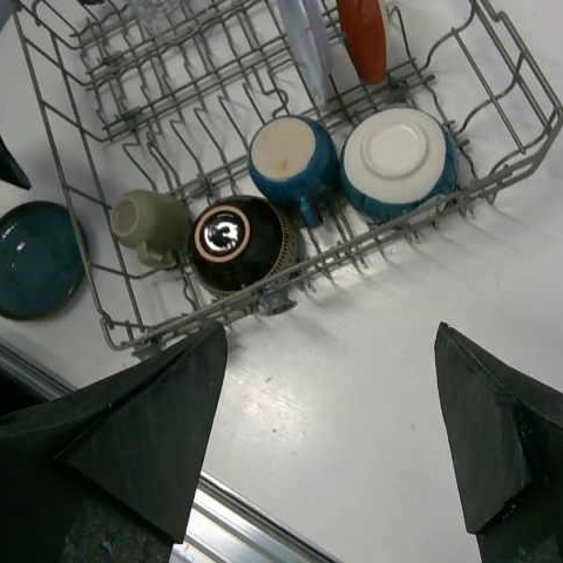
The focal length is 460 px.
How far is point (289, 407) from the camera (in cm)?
44.9
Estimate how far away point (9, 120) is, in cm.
57.8
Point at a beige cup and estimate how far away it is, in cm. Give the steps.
Position in the image: (151, 225)
Endpoints: (141, 261), (156, 193)
Apparent span = sqrt((156 - 141)^2 + (261 - 193)^2) = 70 px
True span: about 7.0 cm
Distance = focal length * true span / apparent span = 460 * 7.0 / 70 = 46.0 cm
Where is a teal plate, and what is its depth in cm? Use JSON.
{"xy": [28, 270], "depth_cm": 52.4}
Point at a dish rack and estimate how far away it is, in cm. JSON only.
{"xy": [143, 112], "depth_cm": 54.1}
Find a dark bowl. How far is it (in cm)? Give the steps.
Position in the image: (243, 243)
Endpoints: (191, 262), (289, 219)
Apparent span = sqrt((289 - 191)^2 + (262 - 219)^2) = 107 px
True span: about 10.0 cm
Distance = focal length * true span / apparent span = 460 * 10.0 / 107 = 43.0 cm
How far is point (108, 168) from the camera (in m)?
0.54
